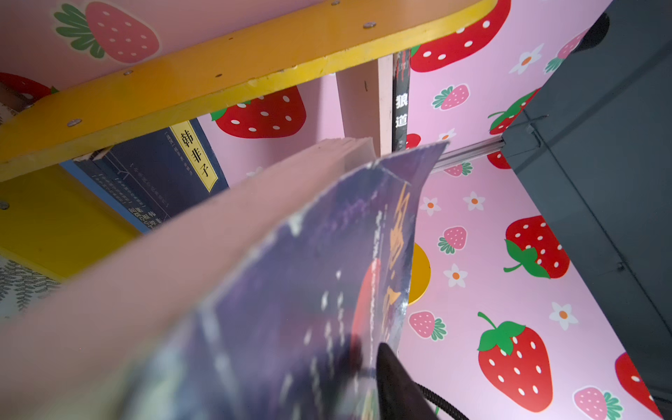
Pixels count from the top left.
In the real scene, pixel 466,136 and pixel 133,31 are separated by 793mm, point to point.
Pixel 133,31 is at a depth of 289mm.
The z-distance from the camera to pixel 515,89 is 585mm.
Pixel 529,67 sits 529mm from the camera.
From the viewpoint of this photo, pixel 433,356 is 625mm away.
